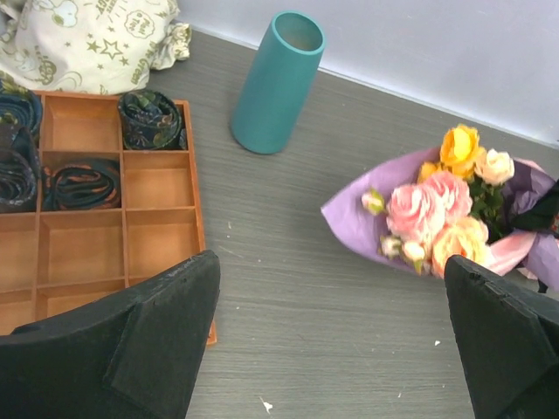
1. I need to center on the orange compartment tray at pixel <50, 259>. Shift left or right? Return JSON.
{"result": "left"}
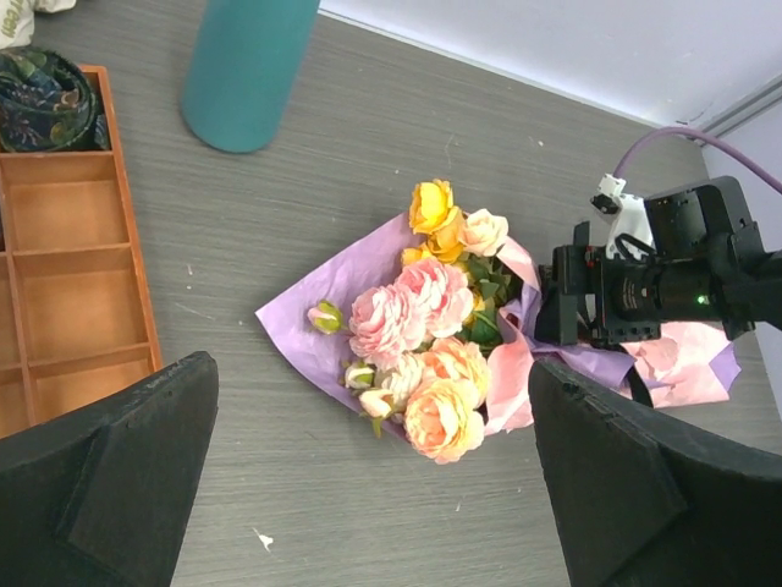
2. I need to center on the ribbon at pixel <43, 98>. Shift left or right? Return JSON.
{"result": "left"}
